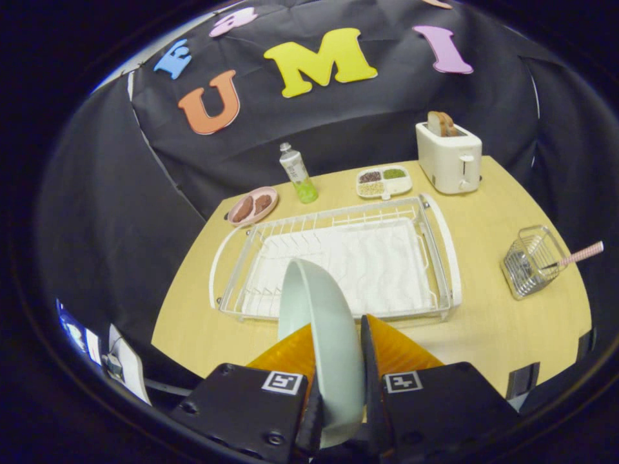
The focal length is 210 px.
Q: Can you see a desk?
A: yes
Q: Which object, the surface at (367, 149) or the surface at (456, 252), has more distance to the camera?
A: Probably the surface at (367, 149).
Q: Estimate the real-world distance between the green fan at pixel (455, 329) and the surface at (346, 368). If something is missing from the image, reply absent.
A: absent
